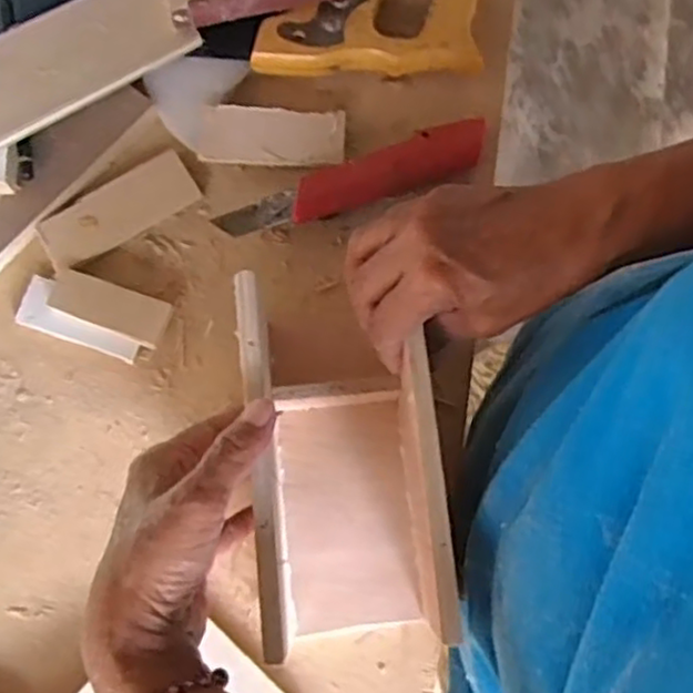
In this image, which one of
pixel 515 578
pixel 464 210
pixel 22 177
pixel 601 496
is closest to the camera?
pixel 601 496

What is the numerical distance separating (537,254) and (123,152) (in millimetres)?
271

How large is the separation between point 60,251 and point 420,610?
286 millimetres

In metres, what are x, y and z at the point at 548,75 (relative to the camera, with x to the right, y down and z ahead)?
(0.357, -0.479, 1.329)

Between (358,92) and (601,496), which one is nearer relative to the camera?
(601,496)

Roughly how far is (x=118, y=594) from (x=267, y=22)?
1.124ft

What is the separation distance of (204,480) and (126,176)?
8.89 inches

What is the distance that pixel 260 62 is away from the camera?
45.9 centimetres

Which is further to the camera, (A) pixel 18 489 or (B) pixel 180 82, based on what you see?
(B) pixel 180 82

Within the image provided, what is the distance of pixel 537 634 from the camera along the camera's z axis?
0.915ft

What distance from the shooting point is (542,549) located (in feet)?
0.902

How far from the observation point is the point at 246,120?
448 millimetres

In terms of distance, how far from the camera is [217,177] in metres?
0.459

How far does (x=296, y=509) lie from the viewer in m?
0.404

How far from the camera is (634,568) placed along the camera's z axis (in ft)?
0.734

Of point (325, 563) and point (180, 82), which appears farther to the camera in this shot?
point (180, 82)

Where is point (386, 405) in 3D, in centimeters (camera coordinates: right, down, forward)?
(2.2, 3.2, 41.4)

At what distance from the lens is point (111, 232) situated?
0.443 m

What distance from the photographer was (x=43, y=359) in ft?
1.408

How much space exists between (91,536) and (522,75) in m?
1.177

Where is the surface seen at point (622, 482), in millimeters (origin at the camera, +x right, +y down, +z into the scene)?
(92, 45, 249)

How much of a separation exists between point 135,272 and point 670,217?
29.1 centimetres

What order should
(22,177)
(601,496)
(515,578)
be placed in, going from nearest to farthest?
1. (601,496)
2. (515,578)
3. (22,177)
